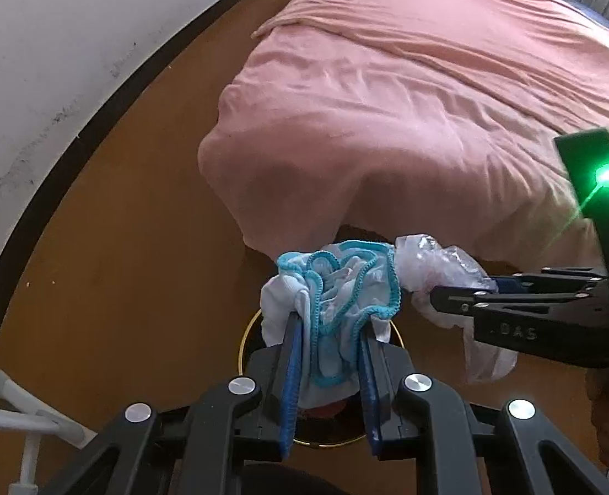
Query: distance from camera to point (x=141, y=476) in millimetres? Leave out the unit.
Result: 50
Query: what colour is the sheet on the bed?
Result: pink
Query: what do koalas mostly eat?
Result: koalas mostly eat eucalyptus leaves.
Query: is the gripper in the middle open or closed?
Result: partly open, around something
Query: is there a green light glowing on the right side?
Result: yes
Query: What's the depth of point (x=591, y=313) in this frame in millimetres? Leave out the unit.
Result: 96
Query: Give the depth of the blue-edged cloth @ (x=338, y=289) relative to the camera. Measure in millimetres. Leave out the unit.
Result: 124
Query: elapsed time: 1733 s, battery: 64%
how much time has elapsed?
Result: 1733 s
Query: Taking point (x=311, y=186) as the closer one, how much farther is the pink bed @ (x=460, y=89) in millimetres? Leave out the unit.
Result: 154
